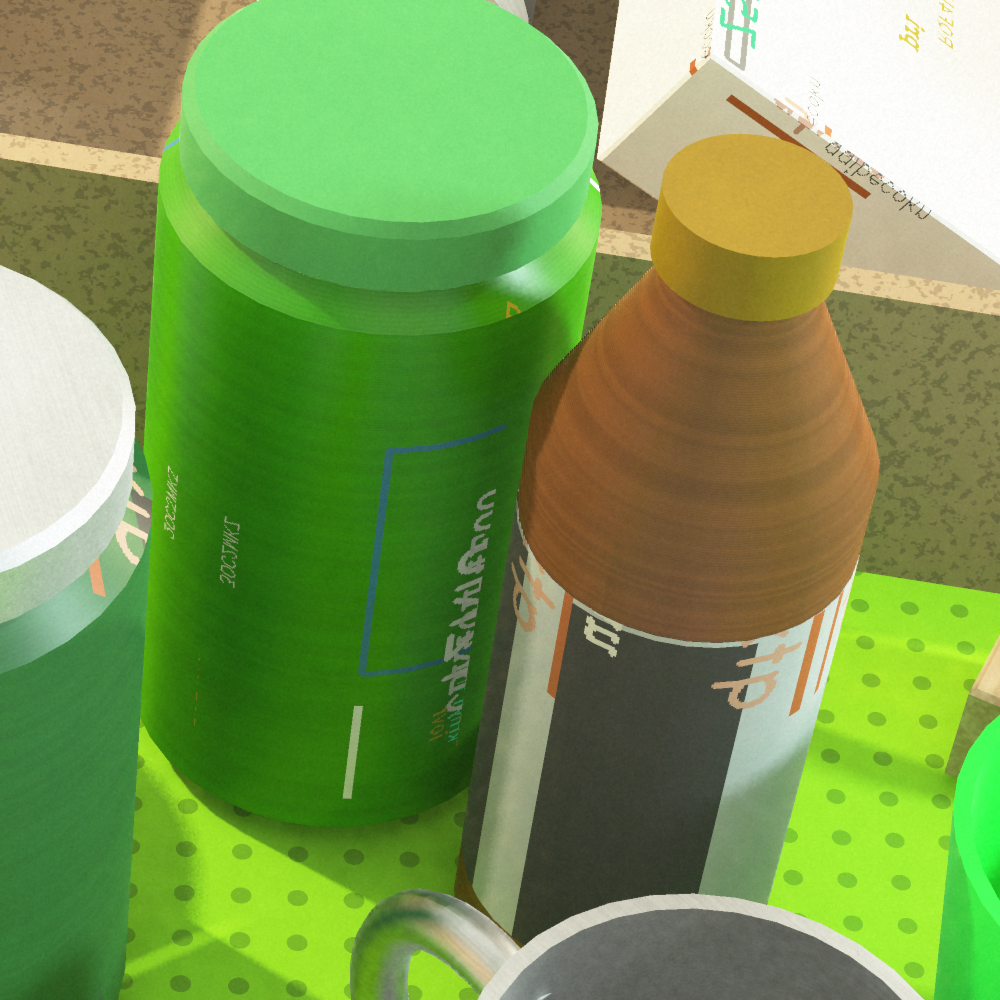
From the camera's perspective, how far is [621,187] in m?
0.805

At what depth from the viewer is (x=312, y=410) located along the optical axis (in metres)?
0.578

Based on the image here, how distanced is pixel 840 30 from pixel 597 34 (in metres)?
0.106

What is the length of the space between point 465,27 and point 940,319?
0.132 meters

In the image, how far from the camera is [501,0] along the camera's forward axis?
30.15 inches

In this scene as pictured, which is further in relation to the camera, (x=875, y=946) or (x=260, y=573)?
(x=875, y=946)

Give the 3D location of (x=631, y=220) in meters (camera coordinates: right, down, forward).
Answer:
(0.030, -0.065, 0.797)

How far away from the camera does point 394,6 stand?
0.596 m

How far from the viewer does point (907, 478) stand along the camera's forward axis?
707 mm

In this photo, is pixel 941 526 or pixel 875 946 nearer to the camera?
pixel 875 946

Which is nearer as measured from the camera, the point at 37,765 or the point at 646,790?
the point at 37,765

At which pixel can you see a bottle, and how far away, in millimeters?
(677, 560), 549 millimeters

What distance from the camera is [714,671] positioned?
56.6 centimetres

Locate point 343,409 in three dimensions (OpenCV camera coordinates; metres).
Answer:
(-0.026, -0.015, 0.577)

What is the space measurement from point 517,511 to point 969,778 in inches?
3.44

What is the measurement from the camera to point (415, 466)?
23.13 inches

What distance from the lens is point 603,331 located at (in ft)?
1.824

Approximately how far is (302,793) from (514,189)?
0.457 feet
